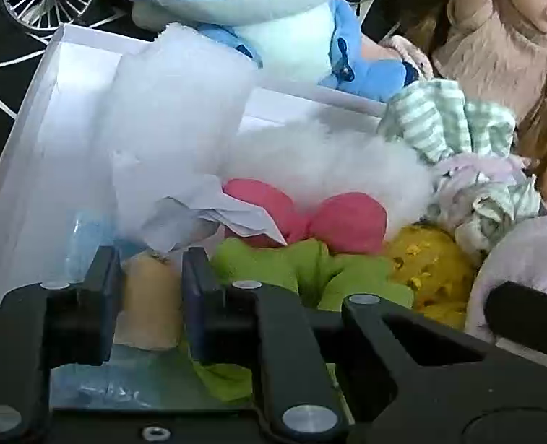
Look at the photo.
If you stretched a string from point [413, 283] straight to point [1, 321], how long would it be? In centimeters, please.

~16.9 cm.

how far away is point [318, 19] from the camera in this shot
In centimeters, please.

~29.4 cm.

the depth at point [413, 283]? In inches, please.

~8.5 in.

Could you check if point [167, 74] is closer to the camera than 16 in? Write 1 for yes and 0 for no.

1

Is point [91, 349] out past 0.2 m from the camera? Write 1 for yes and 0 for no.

0

